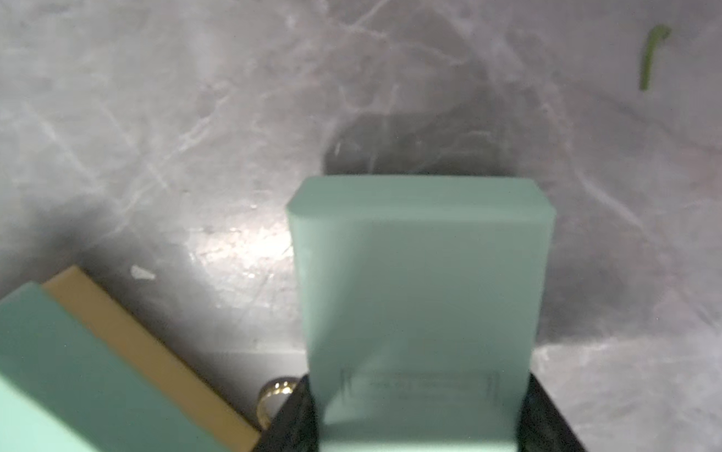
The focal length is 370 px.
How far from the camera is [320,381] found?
0.088 metres

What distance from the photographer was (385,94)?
0.081 metres

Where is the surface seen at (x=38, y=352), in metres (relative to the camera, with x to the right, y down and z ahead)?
(-0.069, 0.025, 0.093)

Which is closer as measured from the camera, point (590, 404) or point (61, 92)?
point (61, 92)

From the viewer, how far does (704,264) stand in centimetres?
8.9

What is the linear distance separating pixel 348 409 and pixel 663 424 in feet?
0.334

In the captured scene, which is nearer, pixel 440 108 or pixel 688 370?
pixel 440 108

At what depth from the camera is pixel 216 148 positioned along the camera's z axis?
91mm

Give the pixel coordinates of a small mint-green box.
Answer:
(418, 319)

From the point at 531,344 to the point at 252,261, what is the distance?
0.071 m

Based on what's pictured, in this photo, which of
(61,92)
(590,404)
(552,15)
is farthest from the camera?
(590,404)

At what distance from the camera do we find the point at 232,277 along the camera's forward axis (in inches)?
4.20

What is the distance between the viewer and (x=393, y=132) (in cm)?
8.4

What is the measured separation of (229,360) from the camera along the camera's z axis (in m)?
0.119

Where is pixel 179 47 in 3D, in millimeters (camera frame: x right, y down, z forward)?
(-39, -36, 82)

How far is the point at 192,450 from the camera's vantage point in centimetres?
10.9

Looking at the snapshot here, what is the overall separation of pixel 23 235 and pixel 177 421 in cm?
6.0

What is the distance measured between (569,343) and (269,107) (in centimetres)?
10.0
